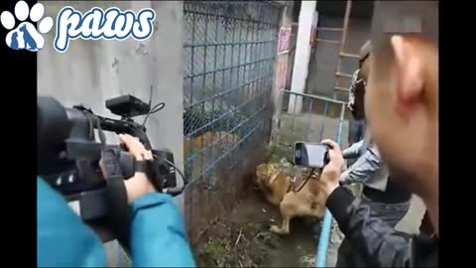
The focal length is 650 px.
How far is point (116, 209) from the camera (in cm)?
163.7
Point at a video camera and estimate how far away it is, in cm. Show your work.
Location: (86, 153)
Edges: (37, 103), (176, 195)
Size in pixels = sqrt((176 - 37)^2 + (195 - 103)^2) = 167 px
True size ≈ 41.0 cm
Distance from the camera = focal length * true size / size in pixels = 650 * 41.0 / 167 = 159.6 cm
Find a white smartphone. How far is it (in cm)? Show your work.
Location: (311, 155)
Edges: (295, 153), (328, 157)
Size in pixels = sqrt((328 - 295)^2 + (157 - 153)^2) = 33 px
True size ≈ 10.3 cm
Distance from the camera = focal length * true size / size in pixels = 650 * 10.3 / 33 = 202.9 cm
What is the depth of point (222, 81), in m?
1.96
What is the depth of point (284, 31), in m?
2.02
